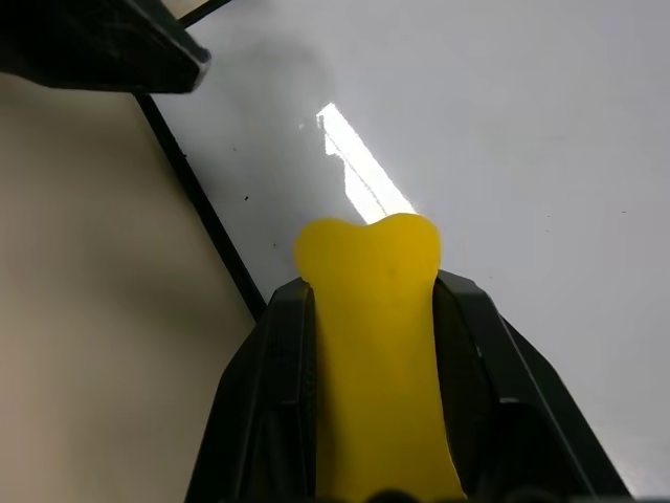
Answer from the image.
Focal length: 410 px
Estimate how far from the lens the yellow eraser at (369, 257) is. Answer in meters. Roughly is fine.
about 0.09m

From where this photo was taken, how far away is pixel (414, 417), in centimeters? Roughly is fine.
about 8cm

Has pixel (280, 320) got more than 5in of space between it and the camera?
no

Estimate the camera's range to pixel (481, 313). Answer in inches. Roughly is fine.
about 3in

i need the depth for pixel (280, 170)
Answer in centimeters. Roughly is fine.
about 13cm

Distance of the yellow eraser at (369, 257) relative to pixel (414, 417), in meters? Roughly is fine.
about 0.03m

